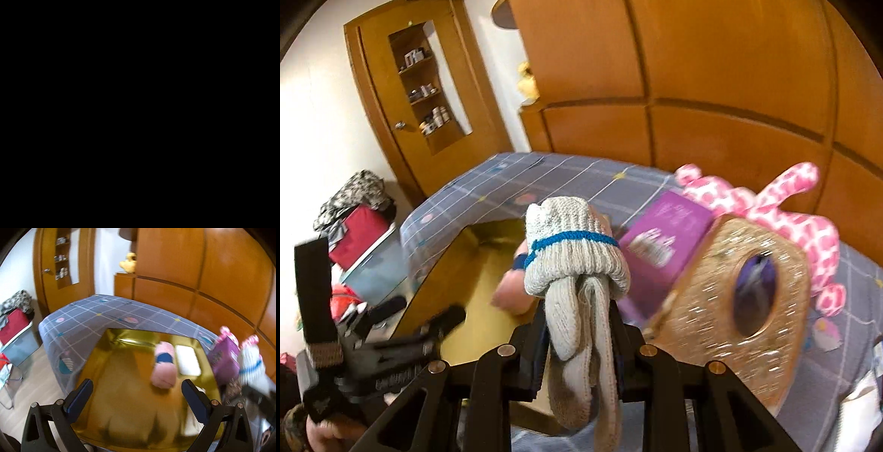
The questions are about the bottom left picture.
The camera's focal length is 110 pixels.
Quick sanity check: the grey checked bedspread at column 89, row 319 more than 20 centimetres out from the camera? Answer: Yes
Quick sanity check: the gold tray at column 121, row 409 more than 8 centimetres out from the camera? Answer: Yes
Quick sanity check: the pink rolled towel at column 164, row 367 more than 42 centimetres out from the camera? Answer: No
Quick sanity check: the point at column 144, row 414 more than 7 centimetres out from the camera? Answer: Yes
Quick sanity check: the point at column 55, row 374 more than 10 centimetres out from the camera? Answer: Yes
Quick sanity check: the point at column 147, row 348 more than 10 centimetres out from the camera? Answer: Yes
